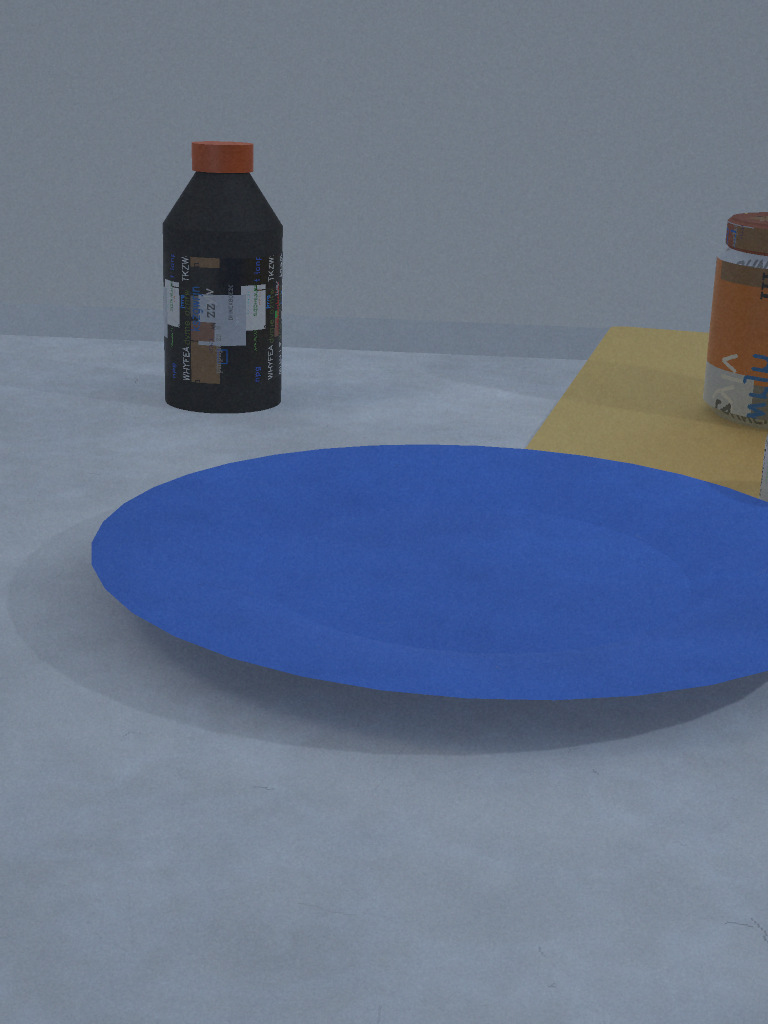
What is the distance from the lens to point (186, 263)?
69.8 cm

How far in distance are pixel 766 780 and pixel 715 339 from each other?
1.308 feet

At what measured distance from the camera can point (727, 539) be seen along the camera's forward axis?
20.22 inches

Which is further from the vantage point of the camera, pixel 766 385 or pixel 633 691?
pixel 766 385

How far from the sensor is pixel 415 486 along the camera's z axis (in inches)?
22.55

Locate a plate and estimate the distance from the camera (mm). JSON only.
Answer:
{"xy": [452, 570], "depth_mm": 492}

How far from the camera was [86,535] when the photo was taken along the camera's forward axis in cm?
53.2

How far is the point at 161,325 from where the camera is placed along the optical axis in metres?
4.987

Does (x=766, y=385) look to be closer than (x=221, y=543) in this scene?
No

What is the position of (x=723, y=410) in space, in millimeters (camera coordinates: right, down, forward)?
(169, -51, 724)

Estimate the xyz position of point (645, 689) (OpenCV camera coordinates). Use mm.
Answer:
(68, 46, 379)

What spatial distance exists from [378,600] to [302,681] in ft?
0.187

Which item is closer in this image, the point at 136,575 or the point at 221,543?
the point at 136,575

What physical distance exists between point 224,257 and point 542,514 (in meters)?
0.229

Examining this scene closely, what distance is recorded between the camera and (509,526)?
0.540 m

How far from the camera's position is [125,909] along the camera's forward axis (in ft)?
0.991

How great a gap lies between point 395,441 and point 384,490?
11.0 cm

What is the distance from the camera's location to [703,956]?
292 millimetres
